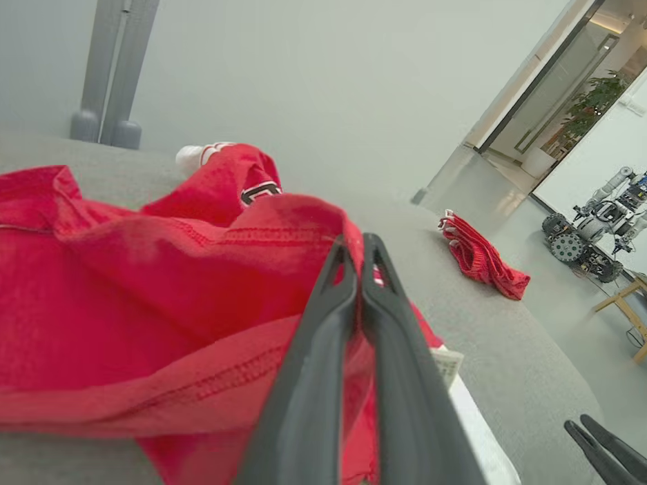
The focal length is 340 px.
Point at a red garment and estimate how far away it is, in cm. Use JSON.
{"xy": [483, 266], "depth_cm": 52.4}
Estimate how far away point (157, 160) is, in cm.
36.7
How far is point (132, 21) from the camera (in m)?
0.520
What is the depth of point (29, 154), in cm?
27.7
